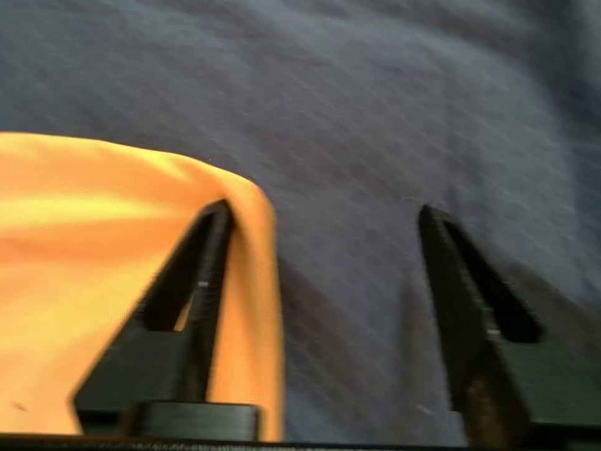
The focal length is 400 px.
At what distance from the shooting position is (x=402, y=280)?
13.5 centimetres

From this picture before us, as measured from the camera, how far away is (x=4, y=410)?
127 millimetres

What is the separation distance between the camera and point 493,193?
5.58 inches

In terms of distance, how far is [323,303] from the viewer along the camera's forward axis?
0.133 metres

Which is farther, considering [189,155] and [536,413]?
[189,155]

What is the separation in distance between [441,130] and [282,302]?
81 millimetres

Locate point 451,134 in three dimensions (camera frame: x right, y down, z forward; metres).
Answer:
(0.053, -0.032, 0.143)

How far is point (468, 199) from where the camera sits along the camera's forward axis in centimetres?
14.0

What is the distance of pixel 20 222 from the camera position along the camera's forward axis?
5.17 inches

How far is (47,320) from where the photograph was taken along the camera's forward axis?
0.434ft

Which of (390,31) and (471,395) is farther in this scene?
(390,31)

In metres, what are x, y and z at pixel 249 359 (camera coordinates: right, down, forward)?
(-0.016, 0.042, 0.127)

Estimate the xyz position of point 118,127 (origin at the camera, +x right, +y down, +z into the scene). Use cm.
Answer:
(-7.1, -3.8, 15.5)

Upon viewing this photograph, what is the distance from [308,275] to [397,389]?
0.046m

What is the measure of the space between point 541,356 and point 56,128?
18.1 cm

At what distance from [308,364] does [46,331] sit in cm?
8.8

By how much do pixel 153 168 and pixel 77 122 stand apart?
5.1 cm

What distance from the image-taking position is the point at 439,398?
0.130 m

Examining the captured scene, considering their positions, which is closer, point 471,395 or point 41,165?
point 471,395

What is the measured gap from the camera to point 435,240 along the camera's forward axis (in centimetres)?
10.8

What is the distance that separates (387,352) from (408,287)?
0.022 metres
